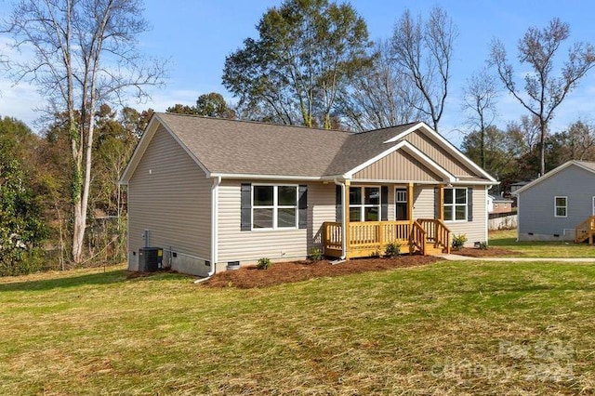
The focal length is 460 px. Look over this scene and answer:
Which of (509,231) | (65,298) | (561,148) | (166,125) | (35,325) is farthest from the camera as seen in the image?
(561,148)

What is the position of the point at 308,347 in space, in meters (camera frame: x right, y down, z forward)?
(0.14, 2.01, 6.25)

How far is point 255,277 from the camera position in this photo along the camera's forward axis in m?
12.5

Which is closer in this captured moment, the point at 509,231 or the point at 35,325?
the point at 35,325

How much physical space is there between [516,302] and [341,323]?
3.18 meters

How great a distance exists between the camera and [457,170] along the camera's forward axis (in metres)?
19.2

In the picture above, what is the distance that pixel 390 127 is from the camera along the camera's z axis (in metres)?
19.2

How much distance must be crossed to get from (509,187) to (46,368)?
65887 mm

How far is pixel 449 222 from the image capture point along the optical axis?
1847 cm

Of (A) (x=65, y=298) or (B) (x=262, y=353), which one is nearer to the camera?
(B) (x=262, y=353)

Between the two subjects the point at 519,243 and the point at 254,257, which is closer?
the point at 254,257

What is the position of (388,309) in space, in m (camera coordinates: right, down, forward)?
(1.62, 1.98, 8.27)

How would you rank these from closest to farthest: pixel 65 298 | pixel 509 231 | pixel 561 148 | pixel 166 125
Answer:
pixel 65 298, pixel 166 125, pixel 509 231, pixel 561 148

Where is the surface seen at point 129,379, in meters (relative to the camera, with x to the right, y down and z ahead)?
(-1.92, 2.08, 5.30)

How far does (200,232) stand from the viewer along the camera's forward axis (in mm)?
13984

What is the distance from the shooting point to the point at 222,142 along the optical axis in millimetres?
15289

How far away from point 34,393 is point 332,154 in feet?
44.2

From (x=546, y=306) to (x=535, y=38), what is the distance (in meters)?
38.5

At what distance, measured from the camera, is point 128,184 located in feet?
63.4

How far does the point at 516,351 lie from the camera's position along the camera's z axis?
551 centimetres

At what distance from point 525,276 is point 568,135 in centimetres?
5514

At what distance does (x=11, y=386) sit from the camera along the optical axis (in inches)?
208

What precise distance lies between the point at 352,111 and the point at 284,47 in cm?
817
